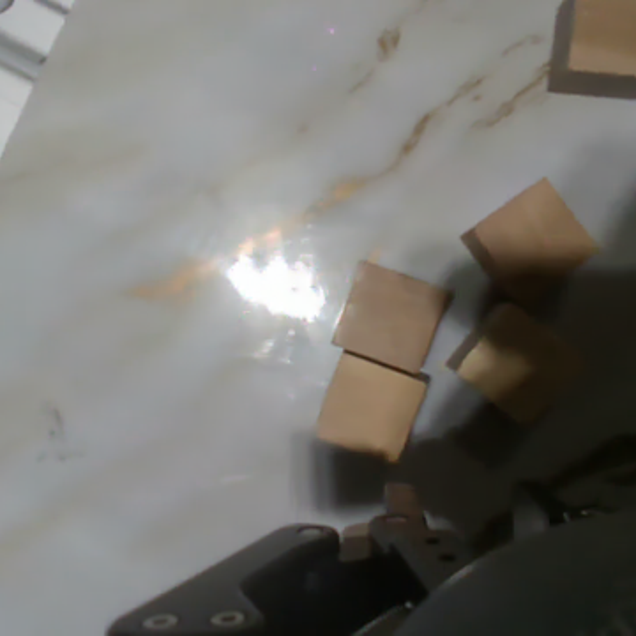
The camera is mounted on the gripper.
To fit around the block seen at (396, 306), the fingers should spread 1.2 in.
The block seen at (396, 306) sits 10.2 in from the camera.
